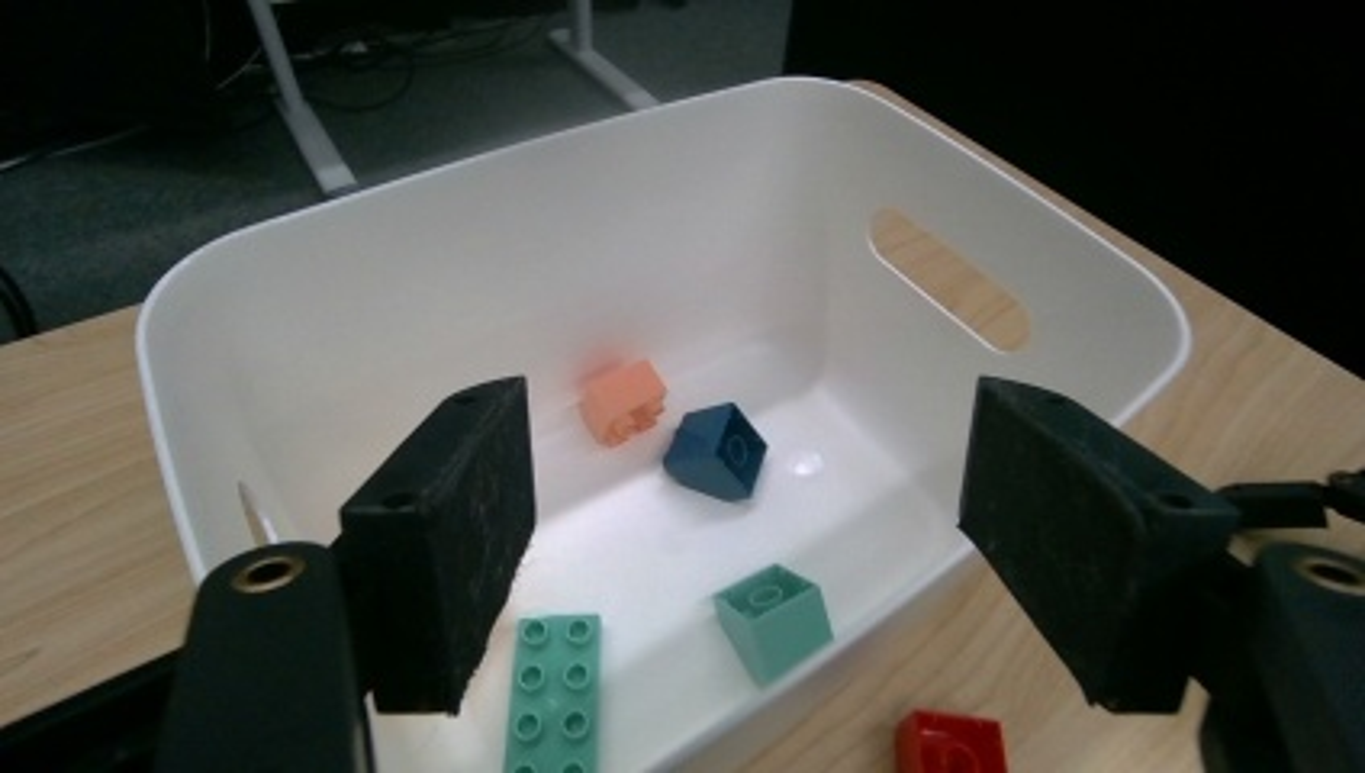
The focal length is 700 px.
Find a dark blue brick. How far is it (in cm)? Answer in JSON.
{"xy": [716, 449], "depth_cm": 29.6}
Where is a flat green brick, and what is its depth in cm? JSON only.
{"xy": [552, 697], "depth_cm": 24.1}
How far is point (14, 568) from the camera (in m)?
0.276
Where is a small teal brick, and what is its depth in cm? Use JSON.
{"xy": [774, 616], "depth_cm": 25.6}
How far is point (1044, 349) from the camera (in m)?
0.252
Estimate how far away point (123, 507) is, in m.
0.296
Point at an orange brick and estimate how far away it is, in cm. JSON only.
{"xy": [622, 400], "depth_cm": 31.1}
